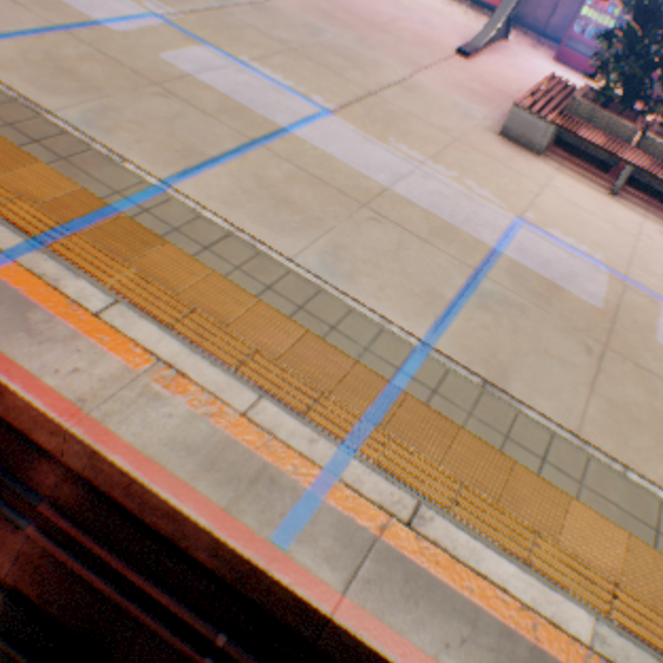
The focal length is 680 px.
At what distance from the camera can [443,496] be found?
5015mm

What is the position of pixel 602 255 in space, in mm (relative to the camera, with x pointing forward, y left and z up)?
(8364, -3546, 997)

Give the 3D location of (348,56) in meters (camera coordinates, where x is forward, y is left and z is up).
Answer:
(10.87, -0.32, 4.63)

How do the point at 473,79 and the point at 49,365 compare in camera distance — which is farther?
the point at 473,79

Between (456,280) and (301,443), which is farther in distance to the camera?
(456,280)

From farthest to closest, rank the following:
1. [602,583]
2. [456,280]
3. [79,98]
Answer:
[79,98], [456,280], [602,583]

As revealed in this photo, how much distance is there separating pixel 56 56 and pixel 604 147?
753cm

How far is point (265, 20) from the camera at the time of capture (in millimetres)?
10931

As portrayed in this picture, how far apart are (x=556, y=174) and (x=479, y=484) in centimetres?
628

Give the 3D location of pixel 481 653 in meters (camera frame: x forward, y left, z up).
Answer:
(4.30, -0.94, -1.90)

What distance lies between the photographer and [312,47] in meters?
10.6

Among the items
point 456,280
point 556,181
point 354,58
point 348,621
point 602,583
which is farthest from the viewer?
point 354,58

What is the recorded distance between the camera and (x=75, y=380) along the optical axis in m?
4.93

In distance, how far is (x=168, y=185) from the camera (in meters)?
6.79

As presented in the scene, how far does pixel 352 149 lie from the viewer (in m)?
8.46

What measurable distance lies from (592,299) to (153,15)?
7.30 metres

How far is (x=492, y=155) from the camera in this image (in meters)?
9.64

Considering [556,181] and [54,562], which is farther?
[556,181]

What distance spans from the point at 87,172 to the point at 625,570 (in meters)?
5.73

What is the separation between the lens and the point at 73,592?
5062 millimetres

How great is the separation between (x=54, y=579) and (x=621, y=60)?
9.92m

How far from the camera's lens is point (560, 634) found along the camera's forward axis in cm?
452

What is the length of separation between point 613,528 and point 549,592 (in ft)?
2.94
